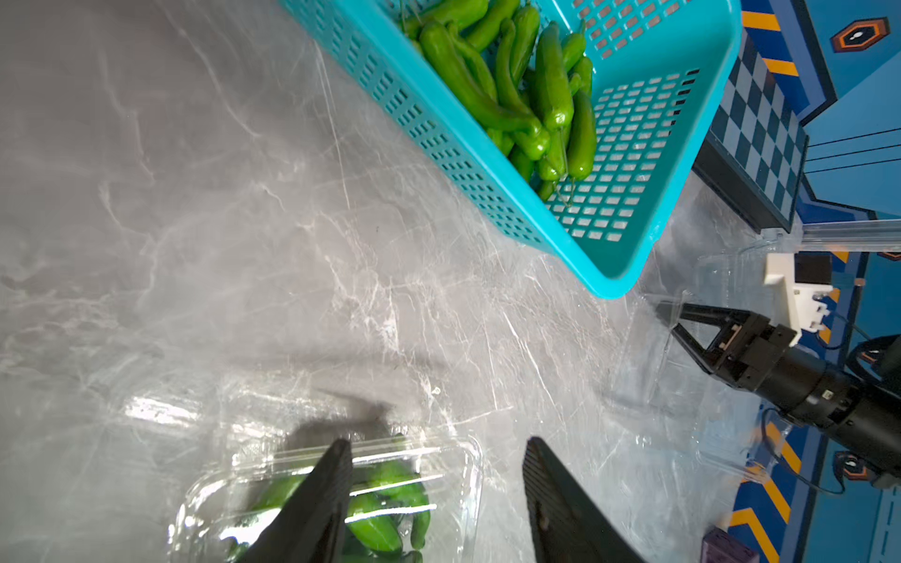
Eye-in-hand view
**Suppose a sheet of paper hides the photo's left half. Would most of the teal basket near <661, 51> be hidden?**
No

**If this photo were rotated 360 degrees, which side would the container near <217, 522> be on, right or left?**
Left

